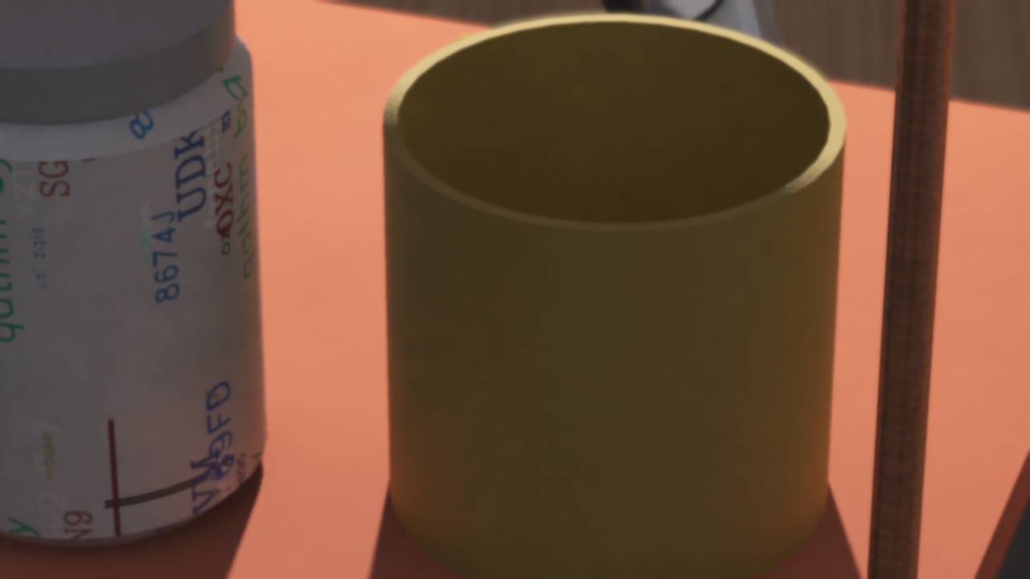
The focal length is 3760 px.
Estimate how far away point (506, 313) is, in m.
0.715
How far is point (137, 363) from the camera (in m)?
0.736
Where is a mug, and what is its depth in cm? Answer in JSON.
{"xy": [611, 331], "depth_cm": 71.1}
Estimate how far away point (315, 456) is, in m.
0.791
